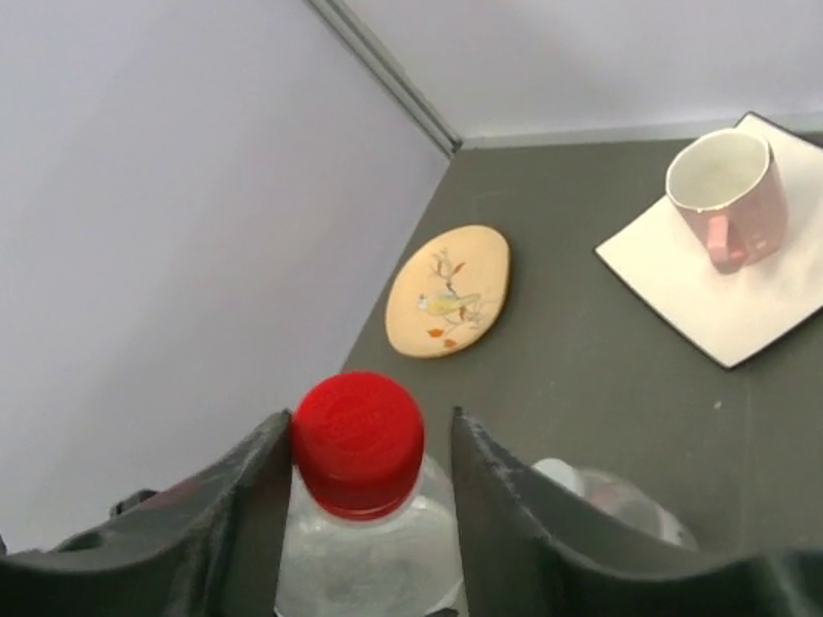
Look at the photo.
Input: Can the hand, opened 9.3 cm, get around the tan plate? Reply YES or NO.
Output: NO
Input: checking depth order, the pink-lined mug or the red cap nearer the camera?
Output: red cap
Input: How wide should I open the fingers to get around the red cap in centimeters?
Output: 2.8
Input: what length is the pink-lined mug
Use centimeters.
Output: 12.2
